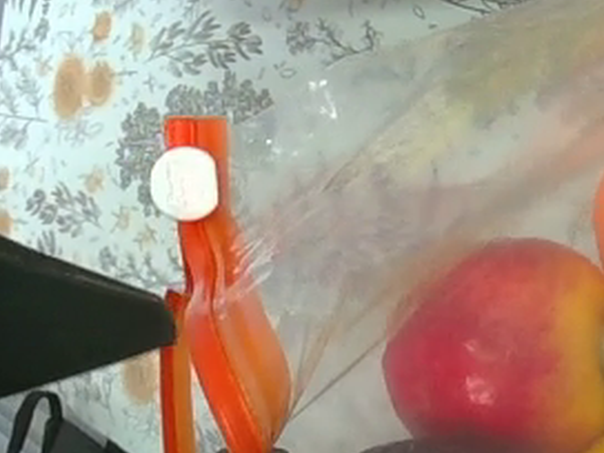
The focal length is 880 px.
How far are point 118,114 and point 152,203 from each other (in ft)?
0.239

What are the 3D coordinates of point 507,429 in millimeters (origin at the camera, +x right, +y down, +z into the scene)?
(58, 57, 242)

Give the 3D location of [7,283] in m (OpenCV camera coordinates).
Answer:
(-0.073, 0.014, 0.214)

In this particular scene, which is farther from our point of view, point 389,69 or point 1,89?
point 1,89

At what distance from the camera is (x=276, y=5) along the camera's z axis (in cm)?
49.6

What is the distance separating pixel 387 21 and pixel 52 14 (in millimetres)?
326

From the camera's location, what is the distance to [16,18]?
708mm

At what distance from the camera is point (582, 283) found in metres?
0.255

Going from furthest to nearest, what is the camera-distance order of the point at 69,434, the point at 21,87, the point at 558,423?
the point at 21,87 → the point at 69,434 → the point at 558,423

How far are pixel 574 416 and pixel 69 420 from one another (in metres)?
0.467

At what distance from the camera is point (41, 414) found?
656 millimetres

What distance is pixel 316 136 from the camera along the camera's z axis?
451 millimetres

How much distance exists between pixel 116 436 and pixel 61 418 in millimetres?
67

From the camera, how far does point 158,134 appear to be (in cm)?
56.6

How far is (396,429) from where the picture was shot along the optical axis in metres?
0.260

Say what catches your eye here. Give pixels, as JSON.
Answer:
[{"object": "slider", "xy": [185, 183]}, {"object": "zipper strip", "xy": [229, 349]}]

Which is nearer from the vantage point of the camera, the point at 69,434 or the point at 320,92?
the point at 320,92

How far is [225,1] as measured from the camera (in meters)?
0.526
